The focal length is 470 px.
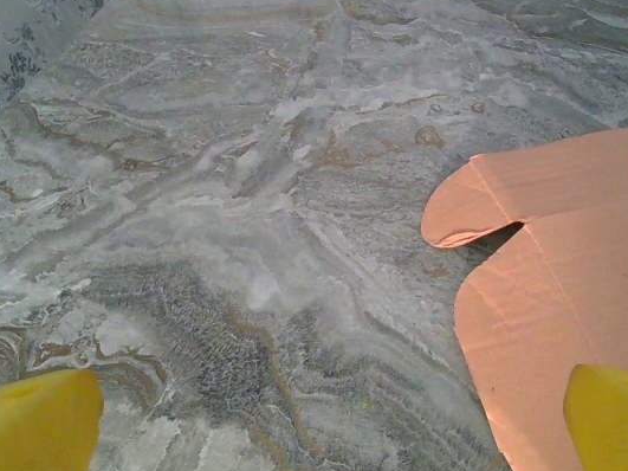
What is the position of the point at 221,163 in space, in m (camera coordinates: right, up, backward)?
(-0.044, 0.034, -0.221)

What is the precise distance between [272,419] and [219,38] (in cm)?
23.4

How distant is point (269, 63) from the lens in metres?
0.267

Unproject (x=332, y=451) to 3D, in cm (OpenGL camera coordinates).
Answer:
(0.6, -6.6, -14.2)

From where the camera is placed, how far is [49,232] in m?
0.204

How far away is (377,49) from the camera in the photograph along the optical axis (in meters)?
0.268

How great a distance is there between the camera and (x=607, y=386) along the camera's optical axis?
0.079m

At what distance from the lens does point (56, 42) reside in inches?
13.67

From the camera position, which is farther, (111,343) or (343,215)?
(343,215)

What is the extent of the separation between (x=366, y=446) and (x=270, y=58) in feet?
0.708

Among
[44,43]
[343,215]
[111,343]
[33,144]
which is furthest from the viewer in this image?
[44,43]

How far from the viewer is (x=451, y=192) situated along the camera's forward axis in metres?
0.192

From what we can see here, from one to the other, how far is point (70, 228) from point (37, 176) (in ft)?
0.143

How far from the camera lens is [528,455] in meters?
0.136

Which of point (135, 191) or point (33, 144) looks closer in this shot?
point (135, 191)

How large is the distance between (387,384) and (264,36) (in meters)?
0.225

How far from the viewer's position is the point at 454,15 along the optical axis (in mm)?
284

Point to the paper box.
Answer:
(589, 279)
